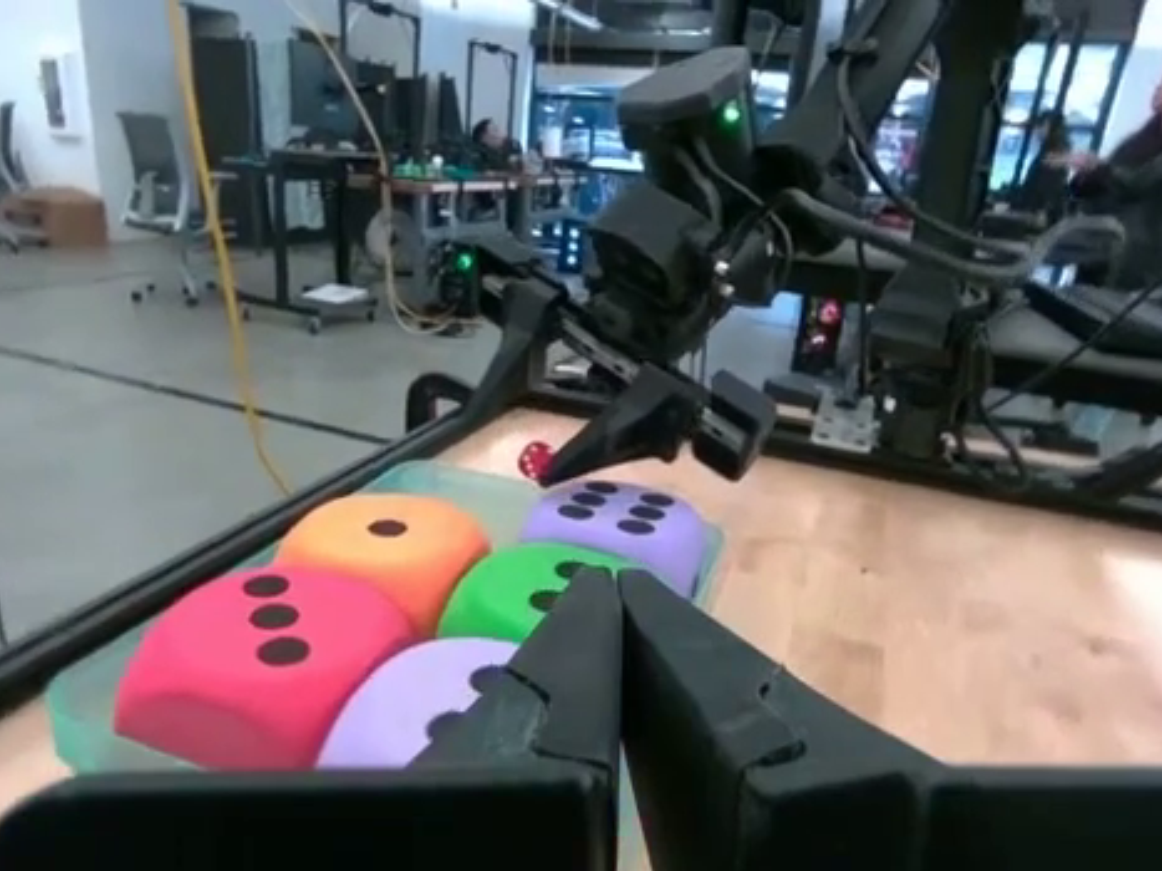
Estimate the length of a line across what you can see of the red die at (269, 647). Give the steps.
True size ≈ 8.3 cm
Edges: (180, 758), (331, 573)
Apparent size = √((331 − 180)² + (758 − 573)²) = 239 px
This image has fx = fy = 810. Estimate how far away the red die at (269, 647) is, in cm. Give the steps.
Distance from the camera = focal length × true size / apparent size = 810 × 8.3 / 239 = 28.1 cm
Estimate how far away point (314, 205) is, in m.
5.621
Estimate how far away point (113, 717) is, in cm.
27.5
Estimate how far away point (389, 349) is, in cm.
442.5
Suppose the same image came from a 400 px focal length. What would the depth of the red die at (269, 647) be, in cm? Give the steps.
Distance from the camera = focal length × true size / apparent size = 400 × 8.3 / 239 = 13.9 cm
